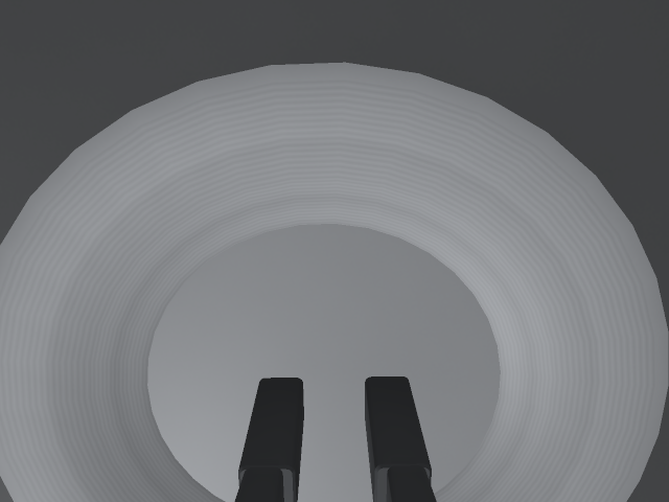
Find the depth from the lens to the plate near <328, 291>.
5.2 inches or so.
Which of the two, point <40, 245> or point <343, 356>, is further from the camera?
Point <343, 356> is the more distant one.
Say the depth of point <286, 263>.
5.1 inches or so.
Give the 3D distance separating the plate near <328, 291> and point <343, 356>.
Around 0.7 inches.
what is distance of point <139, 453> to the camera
Roughly 5.7 inches.
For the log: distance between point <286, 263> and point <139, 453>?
Straight line: 2.6 inches.
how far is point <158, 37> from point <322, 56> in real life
Roughly 1.4 inches.
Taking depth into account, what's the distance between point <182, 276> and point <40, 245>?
Estimated: 1.2 inches.
